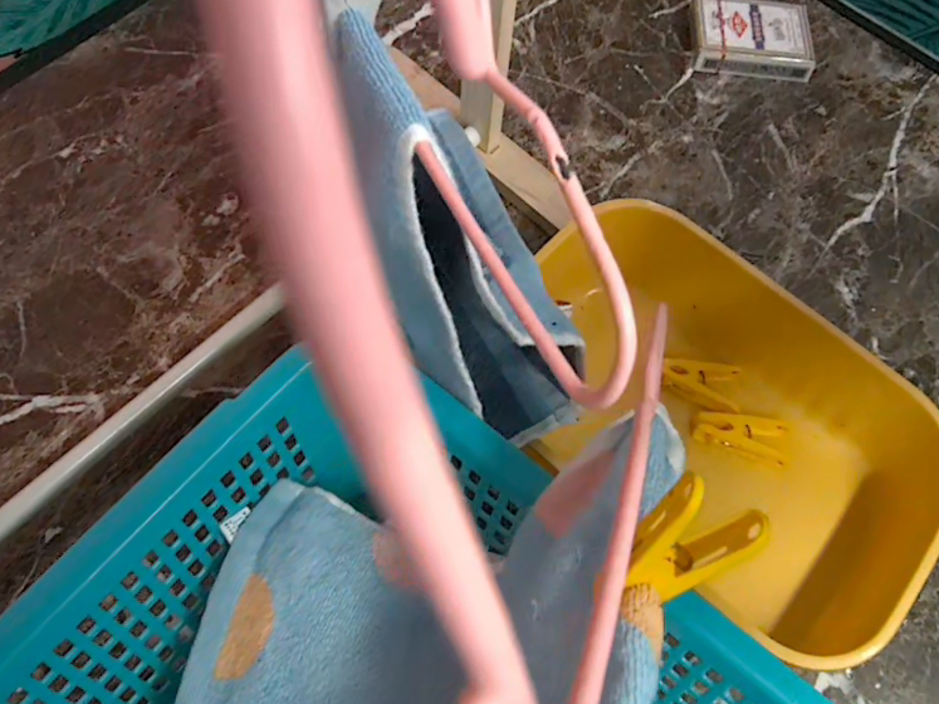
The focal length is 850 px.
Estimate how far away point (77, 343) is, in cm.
47.7
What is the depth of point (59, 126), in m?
0.55
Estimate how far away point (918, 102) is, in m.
0.64
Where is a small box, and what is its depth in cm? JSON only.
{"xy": [751, 34], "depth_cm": 62.6}
